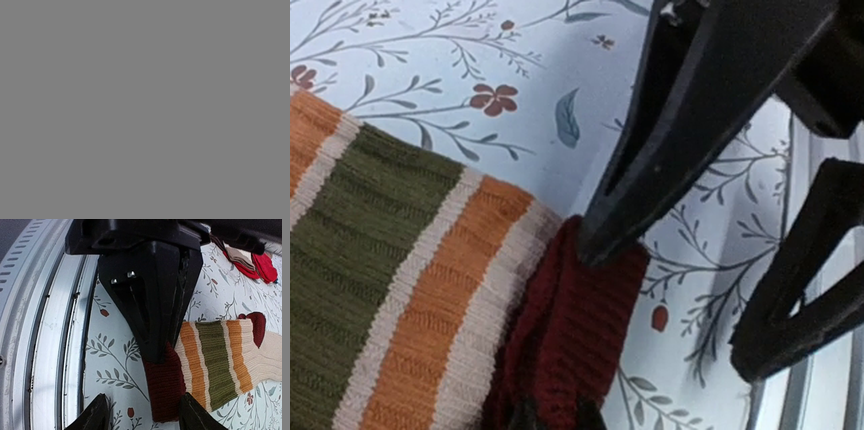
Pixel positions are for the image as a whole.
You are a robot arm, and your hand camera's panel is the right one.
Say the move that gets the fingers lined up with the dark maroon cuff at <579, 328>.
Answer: About 0.5 cm to the right and 1.8 cm up.
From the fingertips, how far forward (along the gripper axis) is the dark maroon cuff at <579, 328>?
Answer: About 1.1 cm.
